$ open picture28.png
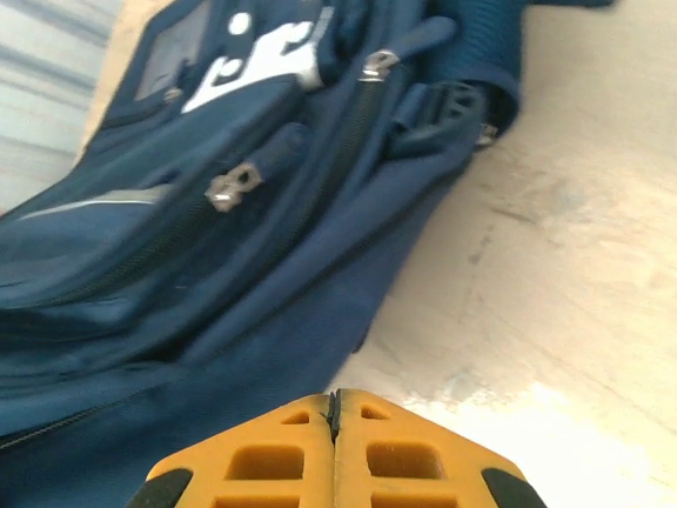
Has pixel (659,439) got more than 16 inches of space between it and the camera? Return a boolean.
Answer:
false
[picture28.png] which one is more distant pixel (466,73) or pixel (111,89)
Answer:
pixel (111,89)
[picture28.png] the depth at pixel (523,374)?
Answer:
~9.8 inches
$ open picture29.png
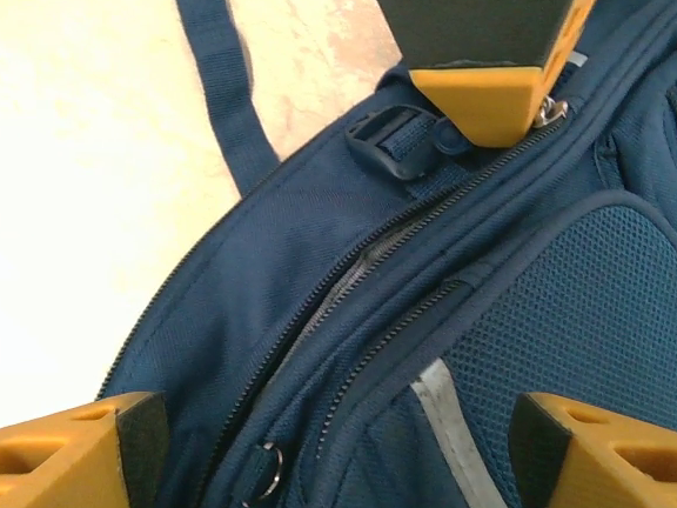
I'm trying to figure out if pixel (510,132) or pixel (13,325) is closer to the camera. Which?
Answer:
pixel (510,132)
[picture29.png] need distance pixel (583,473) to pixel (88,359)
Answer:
~7.7 inches
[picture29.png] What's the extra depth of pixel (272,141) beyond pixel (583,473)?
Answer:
~6.5 inches
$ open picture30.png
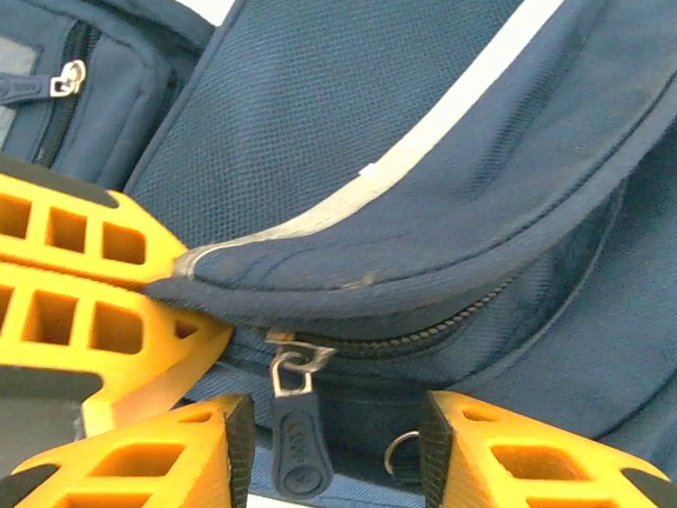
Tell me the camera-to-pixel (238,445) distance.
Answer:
~3.3 inches
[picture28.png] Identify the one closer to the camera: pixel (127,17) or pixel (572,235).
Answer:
pixel (572,235)
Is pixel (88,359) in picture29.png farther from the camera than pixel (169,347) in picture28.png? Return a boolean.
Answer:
true
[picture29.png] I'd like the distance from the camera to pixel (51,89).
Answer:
~8.3 inches
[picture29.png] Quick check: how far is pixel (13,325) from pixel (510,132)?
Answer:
~8.2 inches
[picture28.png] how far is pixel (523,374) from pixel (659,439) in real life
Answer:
~2.5 inches
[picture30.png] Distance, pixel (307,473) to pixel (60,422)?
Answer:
~1.8 inches
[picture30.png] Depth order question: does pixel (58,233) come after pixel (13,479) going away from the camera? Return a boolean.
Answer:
true
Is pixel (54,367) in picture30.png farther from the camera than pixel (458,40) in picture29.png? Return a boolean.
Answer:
false
